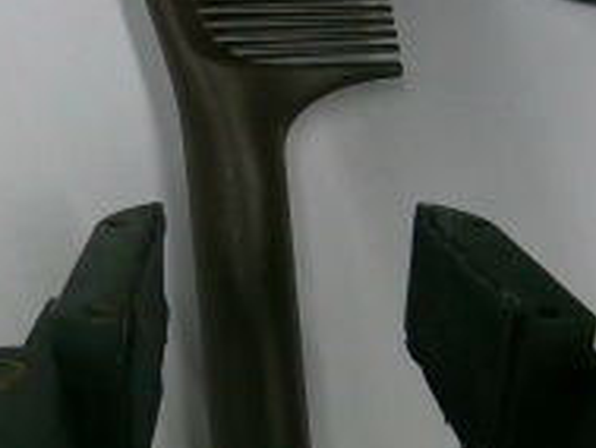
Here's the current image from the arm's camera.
Query: For point x=499, y=7 and point x=518, y=358, which is farther from the camera?
A: point x=518, y=358
B: point x=499, y=7
Result: B
Query: Estimate how far from the lens point x=487, y=257 is.
A: 17.3 cm
B: 8.5 cm
Result: B
Query: I'd like the distance from the camera to point x=152, y=225.
A: 9.3 cm
B: 20.4 cm
Result: A
Query: How far is it from point x=86, y=320 over to point x=487, y=257?
A: 1.0 cm
B: 4.8 cm
C: 0.5 cm
D: 2.2 cm
Result: B
Query: depth from camera for point x=402, y=162
A: 14.5 cm
B: 8.5 cm
Result: A
Query: Which is farther from the spot the photo was taken from, point x=86, y=320 or point x=266, y=351?
A: point x=86, y=320
B: point x=266, y=351
Result: B
